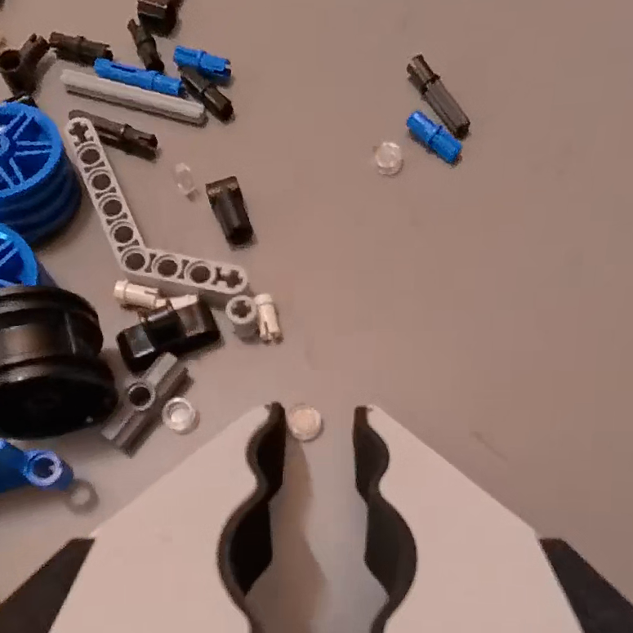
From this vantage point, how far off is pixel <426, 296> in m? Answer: 0.168m
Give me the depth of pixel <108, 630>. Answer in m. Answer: 0.074m
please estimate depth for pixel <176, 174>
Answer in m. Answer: 0.180m
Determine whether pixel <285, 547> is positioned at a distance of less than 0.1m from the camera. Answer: No
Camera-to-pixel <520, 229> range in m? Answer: 0.176m
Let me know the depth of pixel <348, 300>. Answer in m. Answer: 0.168m
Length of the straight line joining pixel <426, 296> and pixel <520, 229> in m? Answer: 0.031m
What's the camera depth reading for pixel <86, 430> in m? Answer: 0.153m
